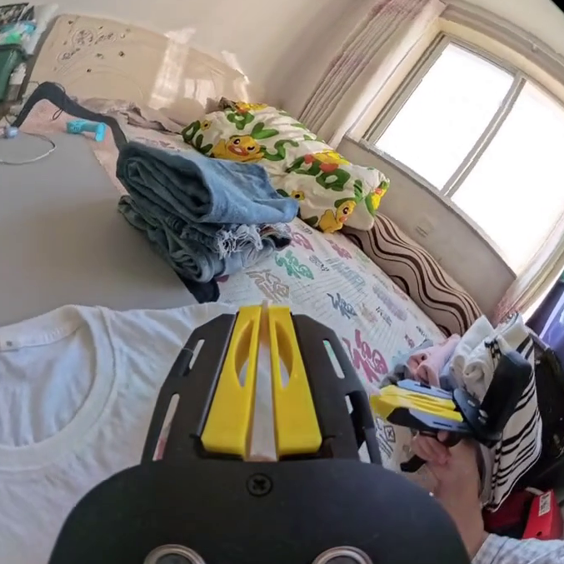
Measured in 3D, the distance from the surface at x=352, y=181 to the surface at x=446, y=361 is 872mm.
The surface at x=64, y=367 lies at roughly 143mm from the camera.
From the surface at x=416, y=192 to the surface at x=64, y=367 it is 1845mm.
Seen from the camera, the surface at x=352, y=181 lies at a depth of 1023mm.
